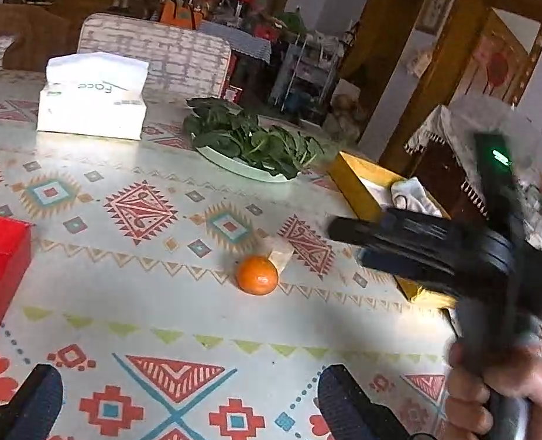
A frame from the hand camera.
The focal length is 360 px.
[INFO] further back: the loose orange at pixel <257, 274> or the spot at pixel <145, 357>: the loose orange at pixel <257, 274>
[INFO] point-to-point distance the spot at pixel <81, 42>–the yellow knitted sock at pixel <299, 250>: yellow knitted sock not found
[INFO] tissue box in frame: true
